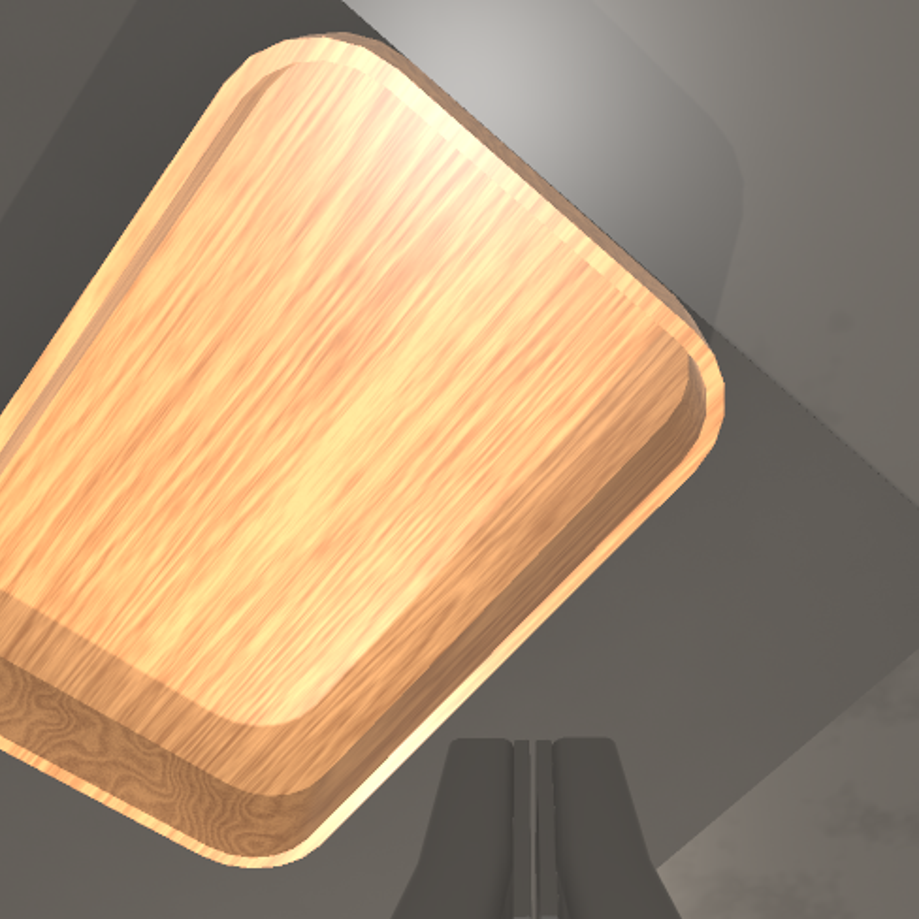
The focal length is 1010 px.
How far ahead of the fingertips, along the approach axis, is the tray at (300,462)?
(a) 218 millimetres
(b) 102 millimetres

b

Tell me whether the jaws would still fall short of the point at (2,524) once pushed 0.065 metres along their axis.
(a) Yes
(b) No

a

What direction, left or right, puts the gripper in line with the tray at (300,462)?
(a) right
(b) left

b

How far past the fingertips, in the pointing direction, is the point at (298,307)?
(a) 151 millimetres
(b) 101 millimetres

b

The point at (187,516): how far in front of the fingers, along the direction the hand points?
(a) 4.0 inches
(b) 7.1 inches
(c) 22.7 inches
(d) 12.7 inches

a

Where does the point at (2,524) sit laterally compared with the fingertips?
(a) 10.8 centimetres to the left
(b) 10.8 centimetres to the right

a

